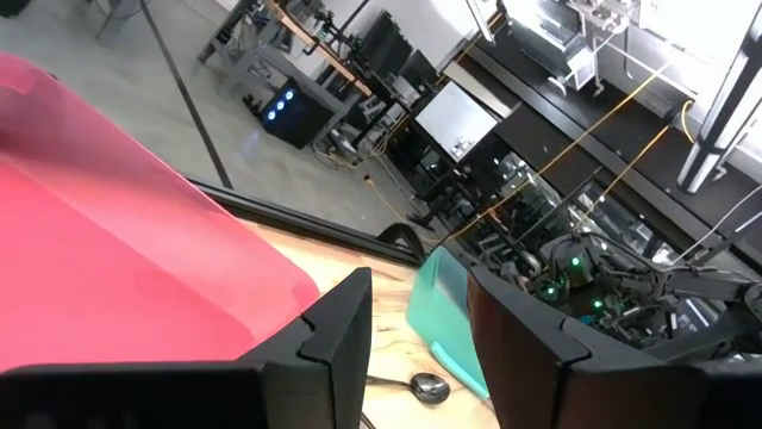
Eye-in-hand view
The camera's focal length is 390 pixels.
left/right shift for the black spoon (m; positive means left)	-0.036
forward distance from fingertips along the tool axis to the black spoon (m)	0.248
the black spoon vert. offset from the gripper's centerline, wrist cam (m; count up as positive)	-0.273
